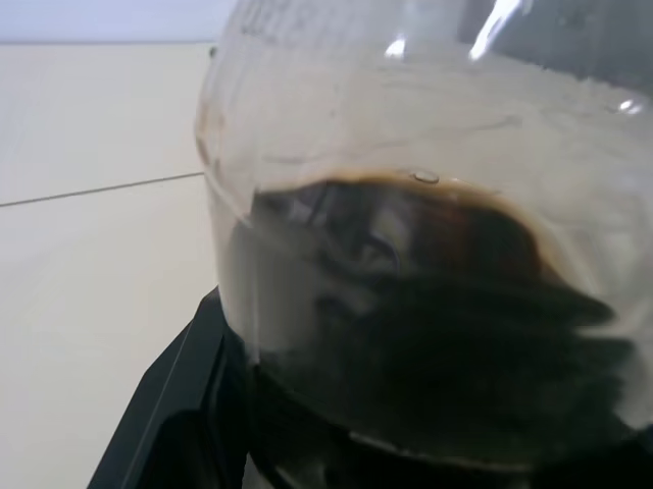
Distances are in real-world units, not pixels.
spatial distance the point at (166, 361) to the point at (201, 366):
0.7cm
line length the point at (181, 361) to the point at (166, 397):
0.7cm
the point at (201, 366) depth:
6.6cm
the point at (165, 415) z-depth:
6.0cm
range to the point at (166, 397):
6.2cm
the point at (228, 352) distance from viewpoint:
6.9cm
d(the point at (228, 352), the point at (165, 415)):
1.4cm
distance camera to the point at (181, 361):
6.7cm
